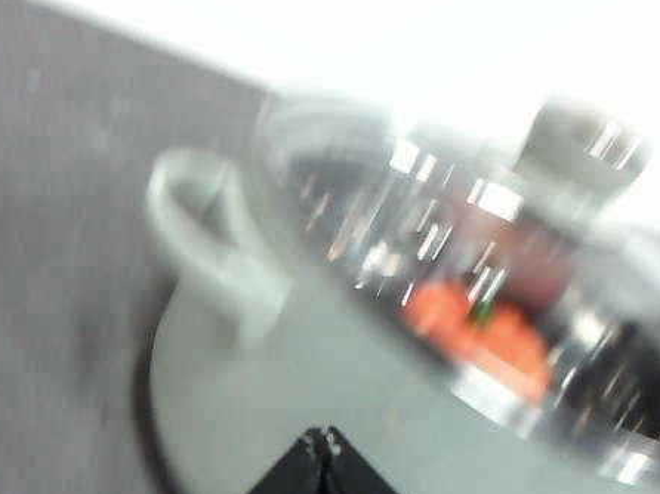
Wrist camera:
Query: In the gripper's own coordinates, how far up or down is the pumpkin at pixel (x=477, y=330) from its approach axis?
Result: 0.048 meters down.
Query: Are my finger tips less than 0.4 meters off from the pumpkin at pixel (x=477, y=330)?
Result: Yes.
